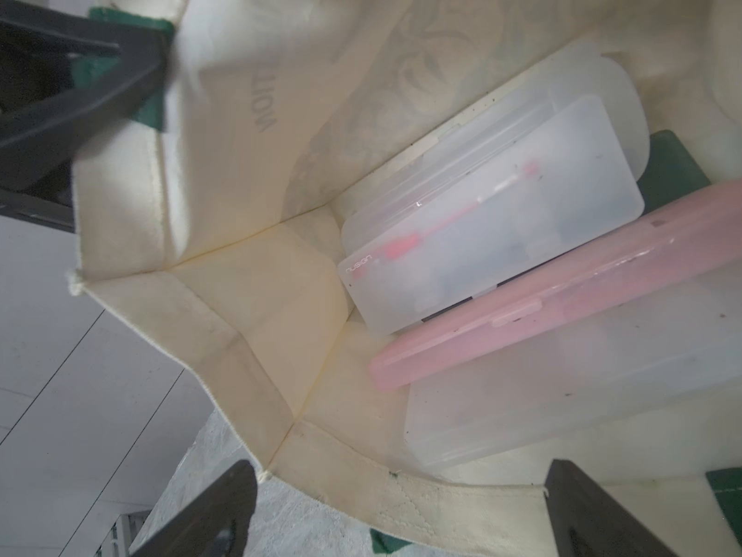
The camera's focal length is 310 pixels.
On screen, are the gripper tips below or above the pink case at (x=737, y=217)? below
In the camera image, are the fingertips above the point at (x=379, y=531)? yes
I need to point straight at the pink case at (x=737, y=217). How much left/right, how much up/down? 12.5 cm to the right and 5.9 cm up
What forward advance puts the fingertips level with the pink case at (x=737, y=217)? 5.5 cm
